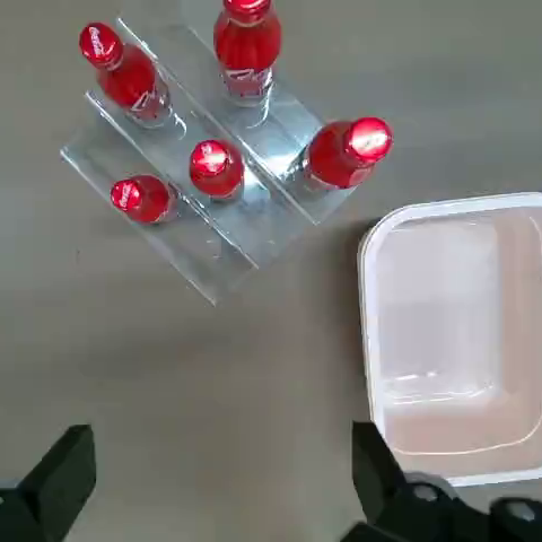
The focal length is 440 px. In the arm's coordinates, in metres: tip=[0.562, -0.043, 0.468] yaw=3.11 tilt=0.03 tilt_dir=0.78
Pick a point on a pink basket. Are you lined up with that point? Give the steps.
Pink basket: pixel (367, 294)
Going straight down, the gripper lands at: (252, 267)
Gap right in the picture ≈ 0.126 m
Gap up in the picture ≈ -0.012 m
Picture right, in the arm's axes = (cos(yaw), sin(yaw)) = (cos(3.11), sin(3.11)) = (-1.000, 0.032)
Picture up, in the arm's axes = (-sin(yaw), cos(yaw)) = (-0.032, -1.000)
Move = gap right * picture right + gap up * picture up = 0.126 * (-1.000, 0.032) + (-0.012) * (-0.032, -1.000) = (-0.126, 0.016) m
Target = tip + move = (0.562, -0.043) + (-0.126, 0.016) = (0.436, -0.027) m
Length of the move = sqrt((-0.126)^2 + 0.016^2) = 0.127 m
Lined up (within 0.02 m)? 0.127 >= 0.02, so no
